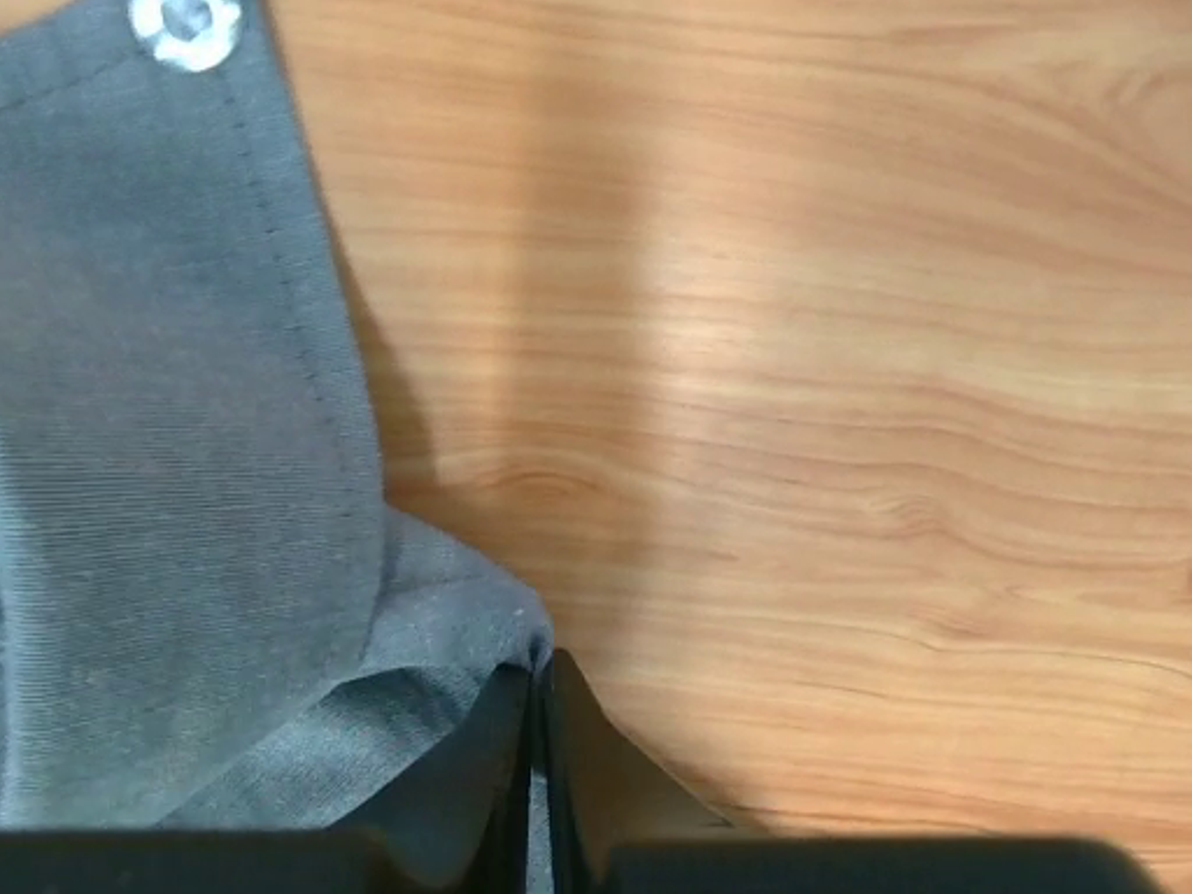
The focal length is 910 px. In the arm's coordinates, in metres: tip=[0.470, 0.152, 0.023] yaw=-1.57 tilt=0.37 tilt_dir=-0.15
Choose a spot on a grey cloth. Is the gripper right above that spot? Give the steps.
Grey cloth: pixel (122, 590)
Where the gripper would land: (537, 668)
Gap right in the picture ≈ -0.051 m
Gap up in the picture ≈ 0.034 m
Picture right, in the arm's axes = (cos(yaw), sin(yaw)) = (cos(-1.57), sin(-1.57)) = (0.001, -1.000)
Picture up, in the arm's axes = (-sin(yaw), cos(yaw)) = (1.000, 0.001)
Move = gap right * picture right + gap up * picture up = -0.051 * (0.001, -1.000) + 0.034 * (1.000, 0.001) = (0.034, 0.051) m
Goal = tip + move = (0.470, 0.152) + (0.034, 0.051) = (0.504, 0.203) m
Length of the move = sqrt(0.034^2 + 0.051^2) = 0.061 m
Lined up (within 0.02 m)? 0.061 >= 0.02, so no
